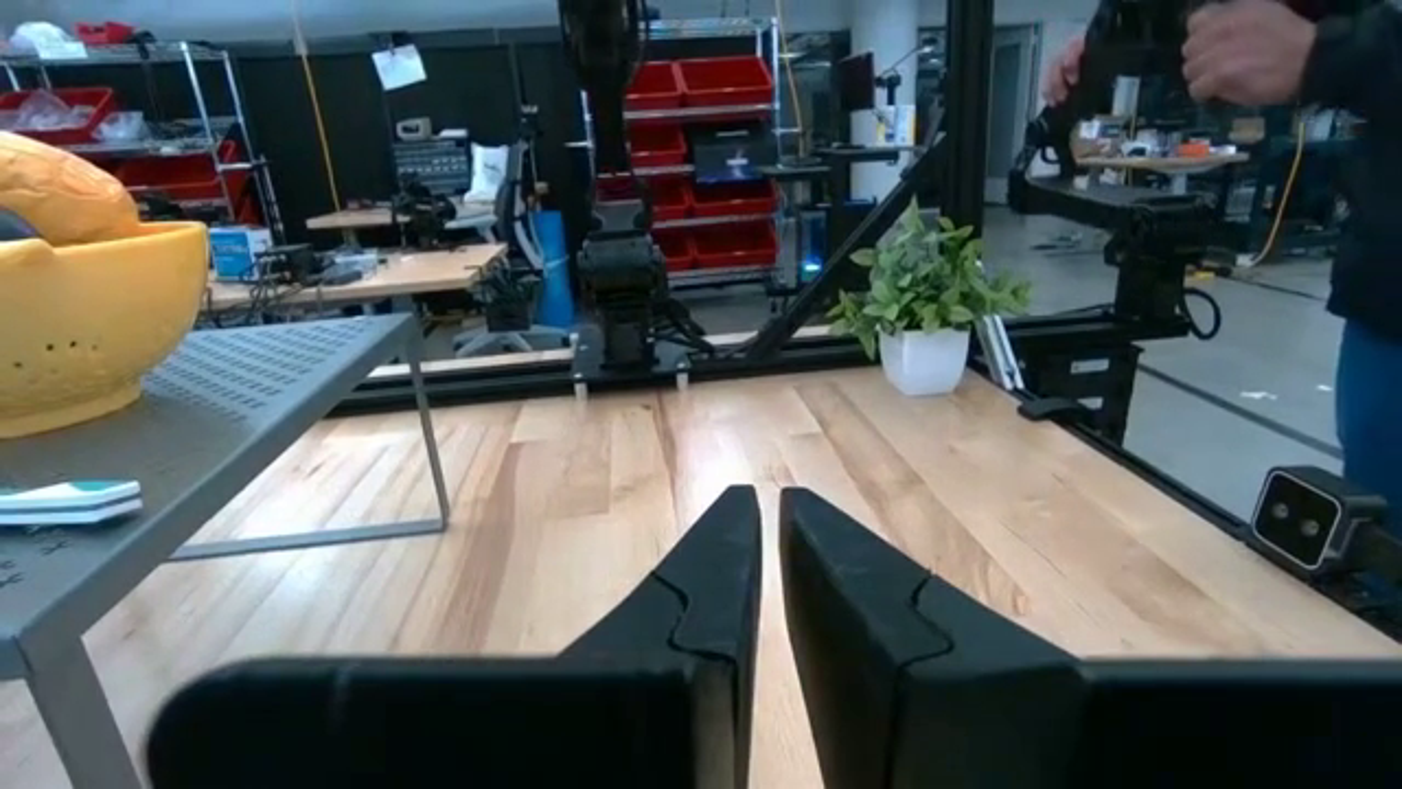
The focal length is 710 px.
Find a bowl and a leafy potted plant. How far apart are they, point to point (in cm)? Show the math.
Bowl: pixel (99, 299), depth: about 25.9 cm
Leafy potted plant: pixel (932, 294), depth: about 63.2 cm
Offset in the image plane: about 42.9 cm
Depth offset = 63.2 - 25.9 = 37.3 cm
Straight-line distance = sqrt(offset in the image plane^2 + depth offset^2) = sqrt(42.9^2 + 37.3^2) = 56.8 cm
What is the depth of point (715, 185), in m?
4.478
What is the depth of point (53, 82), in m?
4.062
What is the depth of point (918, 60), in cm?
390.5
